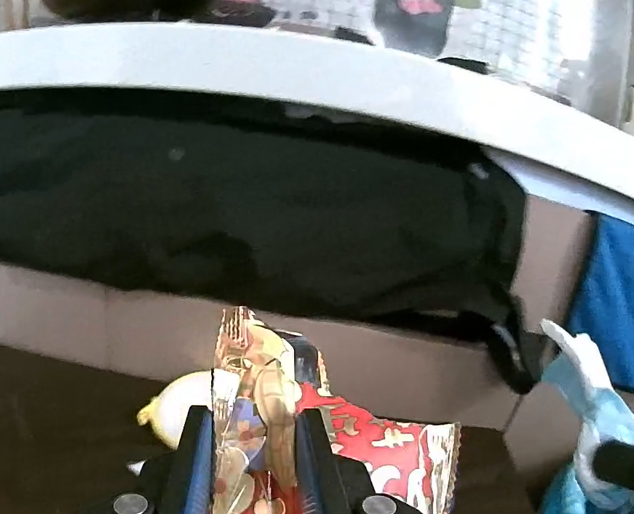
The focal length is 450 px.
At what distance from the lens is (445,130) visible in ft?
1.056

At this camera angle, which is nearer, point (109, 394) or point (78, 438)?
point (78, 438)

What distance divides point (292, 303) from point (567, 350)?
24.6 centimetres

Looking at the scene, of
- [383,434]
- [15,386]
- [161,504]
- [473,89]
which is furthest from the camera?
[15,386]

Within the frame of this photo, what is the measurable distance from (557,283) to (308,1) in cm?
71.7

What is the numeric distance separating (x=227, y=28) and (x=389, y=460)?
0.987 ft

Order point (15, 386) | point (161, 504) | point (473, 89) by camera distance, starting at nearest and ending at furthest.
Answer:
point (161, 504) < point (473, 89) < point (15, 386)

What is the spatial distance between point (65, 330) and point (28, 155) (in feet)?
0.611

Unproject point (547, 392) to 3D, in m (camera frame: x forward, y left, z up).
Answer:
(0.424, -0.256, -0.138)

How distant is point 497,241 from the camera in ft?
1.191

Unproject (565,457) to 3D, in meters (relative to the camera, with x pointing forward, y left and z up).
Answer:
(0.452, -0.318, -0.234)

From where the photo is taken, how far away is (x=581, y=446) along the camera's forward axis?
16.4 cm

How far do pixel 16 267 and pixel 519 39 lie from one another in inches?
38.90

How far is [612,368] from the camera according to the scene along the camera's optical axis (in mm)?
396

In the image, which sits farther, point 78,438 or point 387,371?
point 387,371

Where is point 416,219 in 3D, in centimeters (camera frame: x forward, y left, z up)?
(36.2, -8.2, 3.1)

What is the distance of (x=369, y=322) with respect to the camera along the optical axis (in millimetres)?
412

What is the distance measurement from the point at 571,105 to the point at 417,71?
0.777m

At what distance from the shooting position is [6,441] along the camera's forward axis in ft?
0.929

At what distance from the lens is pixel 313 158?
349 mm

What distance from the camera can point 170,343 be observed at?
1.345 feet

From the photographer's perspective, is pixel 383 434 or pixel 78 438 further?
pixel 78 438

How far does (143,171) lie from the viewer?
0.340 m
